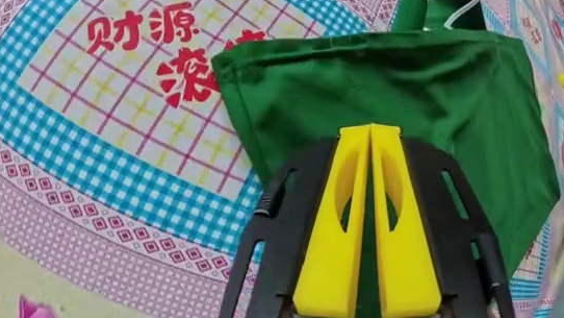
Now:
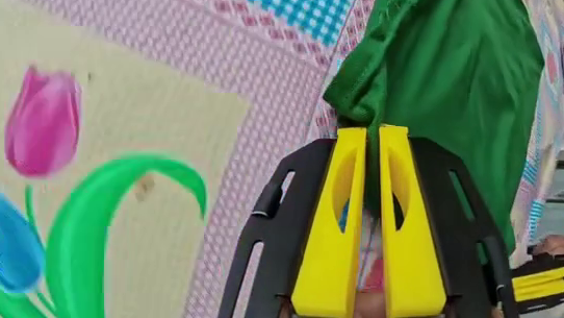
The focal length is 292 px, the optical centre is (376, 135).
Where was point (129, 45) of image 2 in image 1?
[84, 286]
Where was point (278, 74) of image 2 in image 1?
[208, 301]
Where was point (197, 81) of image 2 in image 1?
[140, 314]
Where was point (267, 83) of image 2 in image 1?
[200, 310]
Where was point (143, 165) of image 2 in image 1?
out of view
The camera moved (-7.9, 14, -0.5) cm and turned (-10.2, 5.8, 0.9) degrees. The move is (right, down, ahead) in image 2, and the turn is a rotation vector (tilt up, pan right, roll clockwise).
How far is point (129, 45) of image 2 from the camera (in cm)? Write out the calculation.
Same point in image 1: (84, 286)
Lens distortion: too large to triangulate
Depth: about 12.7 cm
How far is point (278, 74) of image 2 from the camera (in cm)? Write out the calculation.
Same point in image 1: (208, 301)
Lens distortion: too large to triangulate
Depth: about 19.5 cm
